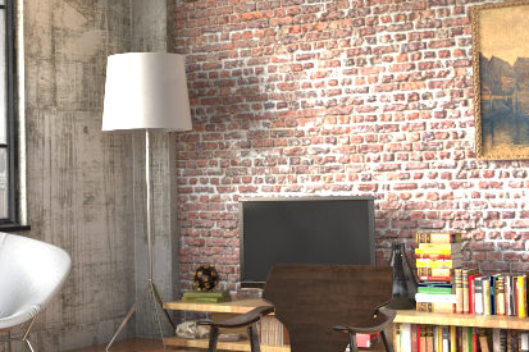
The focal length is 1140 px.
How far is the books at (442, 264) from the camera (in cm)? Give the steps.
Endpoints: (415, 263), (462, 263)
True size: about 31.3 cm
Apparent size = 462 - 415 = 47 px
Depth = focal length * true size / apparent size = 1140 * 31.3 / 47 = 759.2 cm
